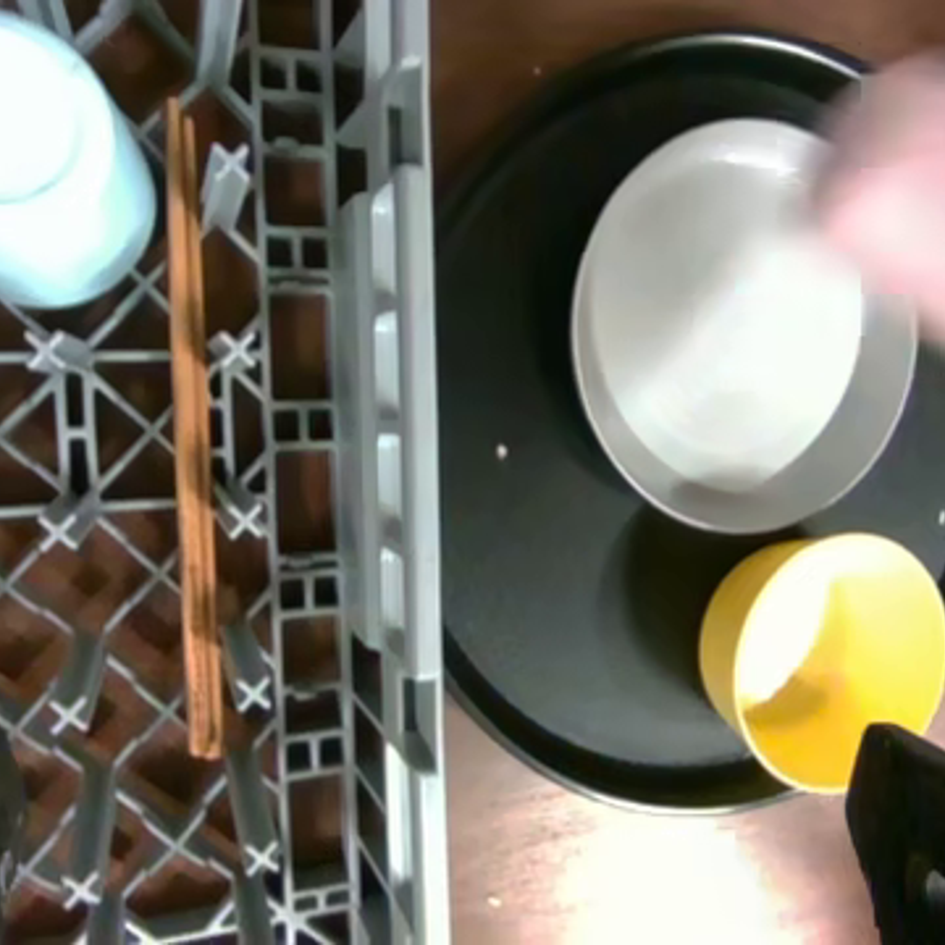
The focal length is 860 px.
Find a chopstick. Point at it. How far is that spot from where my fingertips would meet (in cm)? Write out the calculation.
Where the fingertips would meet: at (434, 776), depth ≈ 9.5 cm
Chopstick: at (192, 447), depth ≈ 31.1 cm
Ahead = object depth − fingertip depth = 31.1 − 9.5 = 21.6 cm
Right of the fingertips ≈ -9.0 cm
Down from the fingertips ≈ -4.4 cm
Straight-line distance = √(ahead² + right² + down²) = √(21.6² + (-9.0)² + (-4.4)²) = 23.8 cm
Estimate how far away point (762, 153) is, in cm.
39.6
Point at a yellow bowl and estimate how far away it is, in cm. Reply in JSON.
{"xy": [822, 652], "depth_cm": 43.6}
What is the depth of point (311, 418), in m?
0.344
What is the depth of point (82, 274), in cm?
27.0
